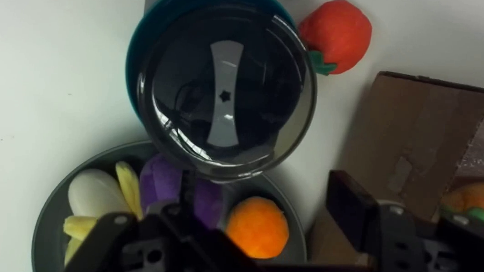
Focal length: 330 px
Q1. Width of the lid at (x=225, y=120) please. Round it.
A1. Looks like 0.11 m.

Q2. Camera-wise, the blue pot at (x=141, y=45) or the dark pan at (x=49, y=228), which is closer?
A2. The blue pot is closer to the camera.

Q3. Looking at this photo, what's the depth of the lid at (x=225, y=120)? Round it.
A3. It's roughly 0.21 m from the lens.

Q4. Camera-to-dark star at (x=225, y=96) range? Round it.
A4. Maybe 0.20 m.

